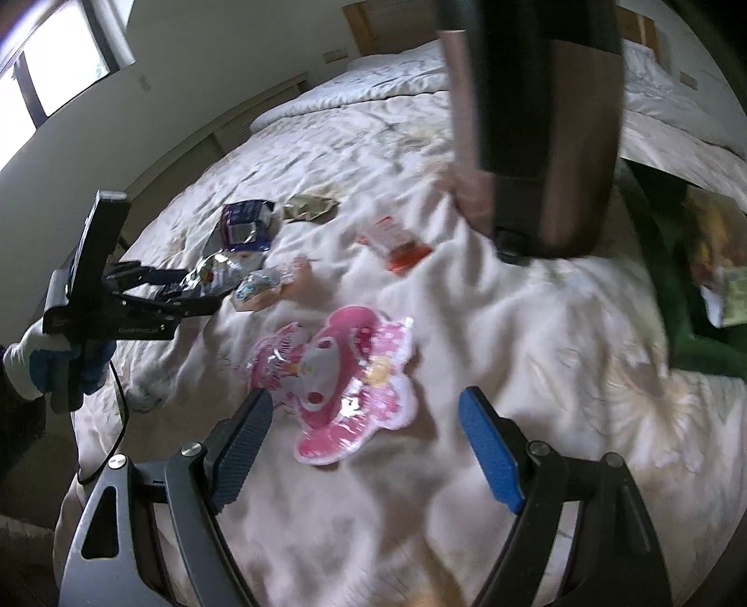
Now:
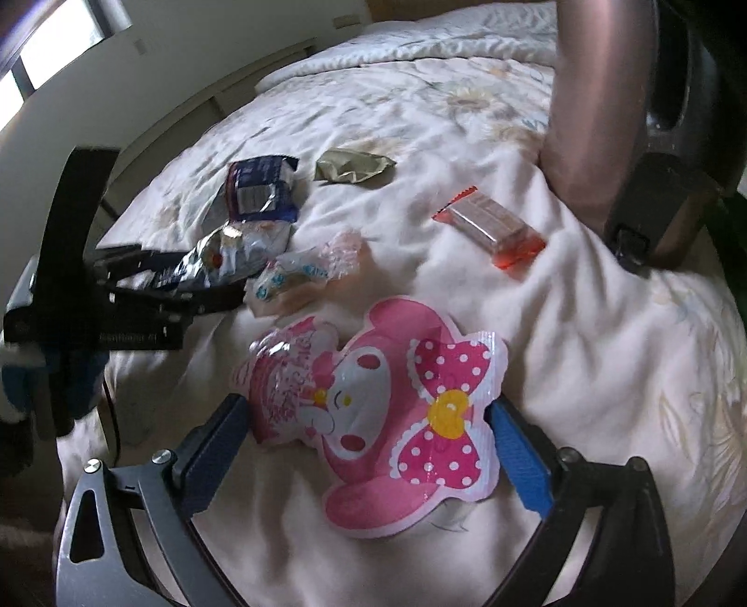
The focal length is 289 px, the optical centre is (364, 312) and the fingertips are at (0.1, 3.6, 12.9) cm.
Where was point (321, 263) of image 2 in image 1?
[278, 275]
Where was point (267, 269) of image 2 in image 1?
[243, 281]
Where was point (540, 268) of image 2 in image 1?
[420, 269]
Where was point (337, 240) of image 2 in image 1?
[291, 261]
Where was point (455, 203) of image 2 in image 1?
[371, 229]
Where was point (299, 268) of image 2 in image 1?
[263, 279]
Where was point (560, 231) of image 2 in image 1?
[448, 240]
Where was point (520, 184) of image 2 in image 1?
[427, 209]
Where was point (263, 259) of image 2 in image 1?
[240, 276]
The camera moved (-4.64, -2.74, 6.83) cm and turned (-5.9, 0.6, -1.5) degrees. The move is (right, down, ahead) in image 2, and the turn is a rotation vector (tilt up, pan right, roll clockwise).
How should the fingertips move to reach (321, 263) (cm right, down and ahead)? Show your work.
Match in image 1: (278, 275)
Lens distortion: too large to triangulate
Estimated depth ≈ 13.7 cm
Right of the camera = (x - centre x) × depth / focal length = (321 - 364) × 13.7 / 289 = -2.0 cm
Down from the camera = (y - centre y) × depth / focal length = (263 - 312) × 13.7 / 289 = -2.3 cm
From the fingertips = (right, down, depth) - fingertips = (-2.0, -2.3, 13.7) - (0.1, 3.6, 12.9) = (-2.1, -5.9, 0.8) cm
Is that point where the fingertips would close? no
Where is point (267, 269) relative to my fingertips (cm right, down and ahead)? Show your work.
Match in image 1: (243, 281)
Lens distortion: too large to triangulate
Estimated depth ≈ 14.2 cm
Right of the camera ≈ -5.0 cm
Down from the camera ≈ -2.3 cm
From the fingertips = (right, down, depth) - fingertips = (-5.0, -2.3, 14.2) - (0.1, 3.6, 12.9) = (-5.1, -5.9, 1.3) cm
Is that point where the fingertips would close? no
